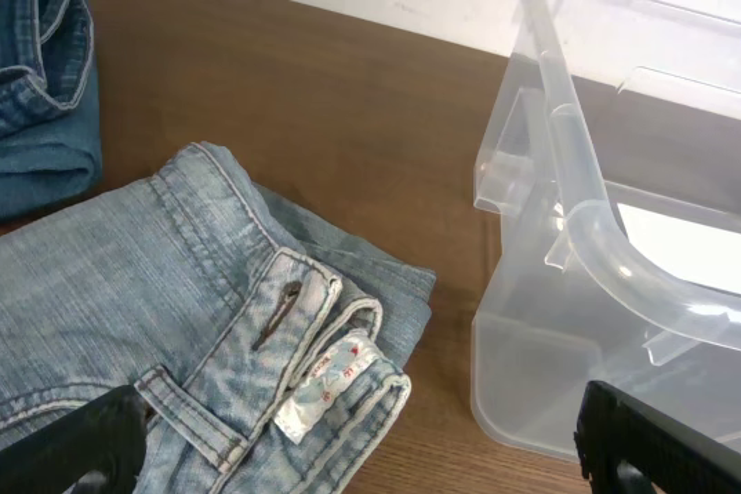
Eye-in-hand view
How far forward is the light denim at pixel 123,295, measured from the fingertips along where the gripper points, in millimeters? A rough figure will do.
92 mm
Tell me the distance between the camera and the container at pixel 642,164. (in millimeters) A rough figure will do.
368 mm
For a straight-on approach to the jeans at pixel 10,75, what lateral and vertical repositioning does the gripper need first, in millimeters? A rough figure will do.
185 mm to the left, then 52 mm up
How far from the camera would you say the jeans at pixel 10,75 is, in millimeters? A rough figure will do.
232 mm
On which side, left or right, of the fingers is the light denim at pixel 123,295?
left
Tell me if the container is further right than the fingers. (Y/N)
Y
